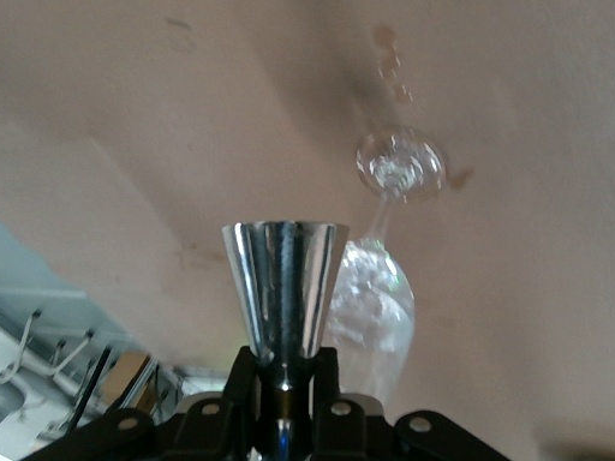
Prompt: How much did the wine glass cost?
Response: I can't tell its price from the photo.

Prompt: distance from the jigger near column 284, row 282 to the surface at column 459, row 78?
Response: 21.8 centimeters

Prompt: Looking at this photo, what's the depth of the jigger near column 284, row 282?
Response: The depth is 13.2 centimeters.

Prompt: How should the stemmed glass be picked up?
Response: Gently, by the stem, without squeezing hard

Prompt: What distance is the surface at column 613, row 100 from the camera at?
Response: Depth: 26.5 centimeters.

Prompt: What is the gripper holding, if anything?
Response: A shiny metal jigger

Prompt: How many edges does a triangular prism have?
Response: A triangular prism has nine edges.

